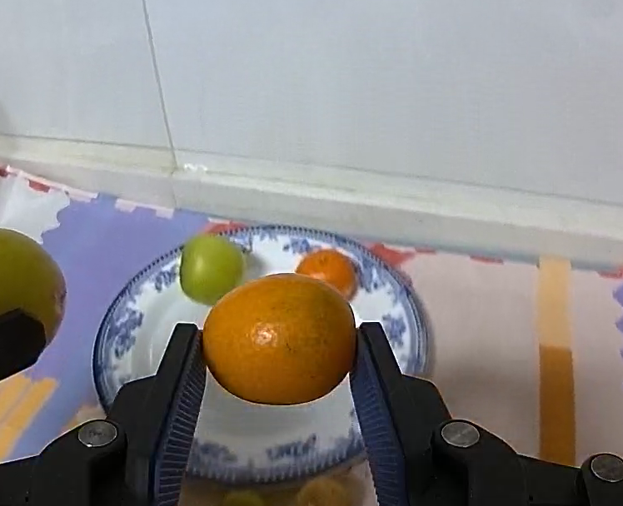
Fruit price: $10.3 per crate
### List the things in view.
Gripper, orange and green fruits, plate, colorful table covering, white wall

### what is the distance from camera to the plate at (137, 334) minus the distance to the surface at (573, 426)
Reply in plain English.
From the viewpoint, the plate at (137, 334) is farther than the surface at (573, 426) by approximately 6.2 centimetres.

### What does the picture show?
A black gripper holds an orange fruit above a patterned plate with a green fruit and another orange fruit on it, set on a colorful surface by a white wall.

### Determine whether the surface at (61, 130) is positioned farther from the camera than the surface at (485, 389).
Yes.

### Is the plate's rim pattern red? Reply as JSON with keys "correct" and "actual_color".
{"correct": false, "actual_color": "blue"}

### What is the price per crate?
The price is $10.3 per crate.

